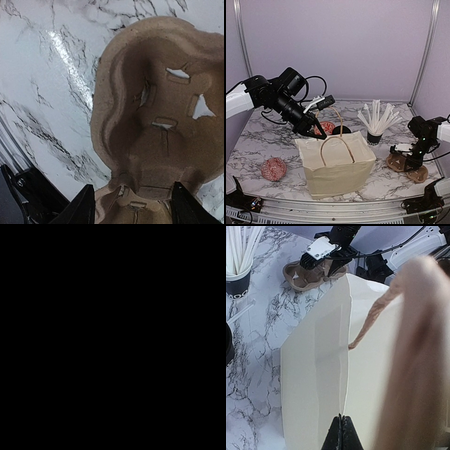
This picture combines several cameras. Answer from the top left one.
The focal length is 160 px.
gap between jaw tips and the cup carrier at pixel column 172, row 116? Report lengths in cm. 7.0 centimeters
